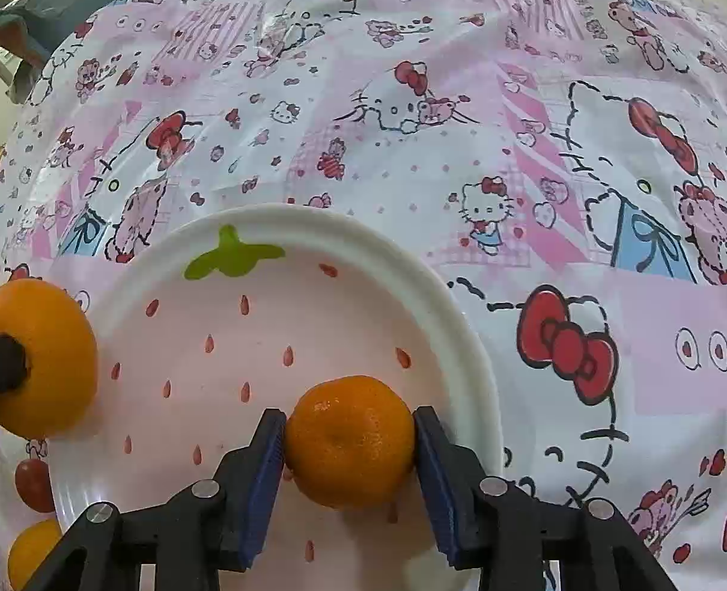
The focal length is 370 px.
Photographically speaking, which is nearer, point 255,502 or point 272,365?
point 255,502

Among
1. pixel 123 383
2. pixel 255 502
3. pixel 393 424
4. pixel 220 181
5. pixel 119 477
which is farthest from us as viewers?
pixel 220 181

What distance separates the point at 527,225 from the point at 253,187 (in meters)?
0.134

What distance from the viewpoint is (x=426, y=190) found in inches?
6.57

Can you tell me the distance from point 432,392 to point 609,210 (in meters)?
0.117

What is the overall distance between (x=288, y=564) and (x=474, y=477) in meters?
0.088

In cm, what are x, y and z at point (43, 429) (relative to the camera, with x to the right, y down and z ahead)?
(-12.0, 4.8, 9.3)

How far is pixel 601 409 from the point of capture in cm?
10.7

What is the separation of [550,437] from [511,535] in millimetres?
62

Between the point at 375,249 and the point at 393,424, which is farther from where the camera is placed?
the point at 375,249

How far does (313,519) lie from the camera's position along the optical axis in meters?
0.122

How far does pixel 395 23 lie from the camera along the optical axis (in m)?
0.238

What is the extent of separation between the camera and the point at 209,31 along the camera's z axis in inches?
11.11

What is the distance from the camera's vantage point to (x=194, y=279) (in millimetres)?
165

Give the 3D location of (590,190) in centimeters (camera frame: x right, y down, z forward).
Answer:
(10.8, -5.2, 14.8)

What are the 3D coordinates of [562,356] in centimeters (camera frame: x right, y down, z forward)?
(7.3, 2.1, 12.0)

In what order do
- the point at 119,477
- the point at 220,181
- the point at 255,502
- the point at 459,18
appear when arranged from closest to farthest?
1. the point at 255,502
2. the point at 119,477
3. the point at 220,181
4. the point at 459,18

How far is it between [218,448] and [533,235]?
16.2 centimetres

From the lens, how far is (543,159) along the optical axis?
161mm

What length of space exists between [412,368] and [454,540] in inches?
2.95

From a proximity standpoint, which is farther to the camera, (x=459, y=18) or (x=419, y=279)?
(x=459, y=18)

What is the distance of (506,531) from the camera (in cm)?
5.8

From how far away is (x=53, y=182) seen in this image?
0.722 ft
